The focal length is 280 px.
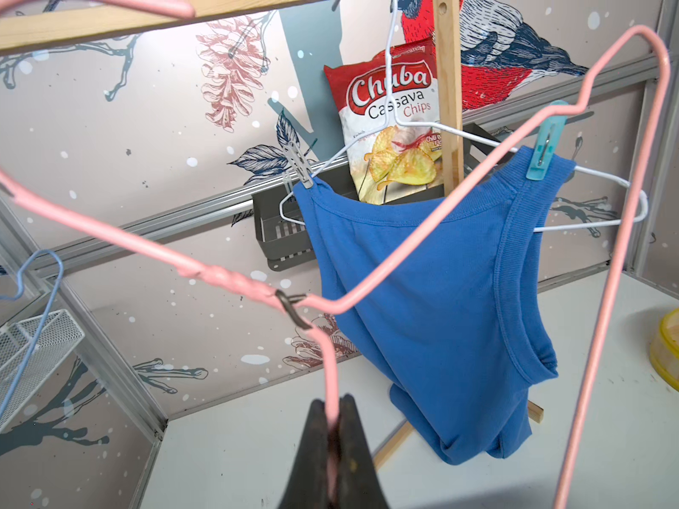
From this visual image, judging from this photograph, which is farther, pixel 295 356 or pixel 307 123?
pixel 295 356

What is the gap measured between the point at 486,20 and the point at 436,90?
0.579ft

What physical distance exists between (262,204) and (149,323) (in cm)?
37.1

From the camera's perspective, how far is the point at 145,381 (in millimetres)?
641

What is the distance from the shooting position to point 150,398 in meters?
0.66

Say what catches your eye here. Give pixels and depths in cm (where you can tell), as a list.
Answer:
- grey clothespin (300, 165)
- white hanger (593, 172)
- thin pink hanger (108, 235)
- teal clothespin (544, 145): 23.5 cm

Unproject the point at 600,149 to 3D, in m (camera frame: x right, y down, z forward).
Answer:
(0.573, -0.217, 0.656)

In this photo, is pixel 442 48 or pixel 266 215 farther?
pixel 266 215

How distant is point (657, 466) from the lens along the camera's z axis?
1.349 feet

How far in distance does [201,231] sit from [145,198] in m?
0.11

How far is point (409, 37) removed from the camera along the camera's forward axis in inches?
19.20

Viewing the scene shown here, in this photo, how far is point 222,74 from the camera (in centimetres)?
45.3

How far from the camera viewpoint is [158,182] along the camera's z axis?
19.33 inches

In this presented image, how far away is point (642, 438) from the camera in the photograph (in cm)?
43.9

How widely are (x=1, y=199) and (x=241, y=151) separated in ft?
1.28

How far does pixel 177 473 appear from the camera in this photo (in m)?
0.54

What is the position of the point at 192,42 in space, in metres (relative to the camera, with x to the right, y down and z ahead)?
(-0.230, -0.308, 0.427)

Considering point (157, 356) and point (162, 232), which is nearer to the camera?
point (162, 232)
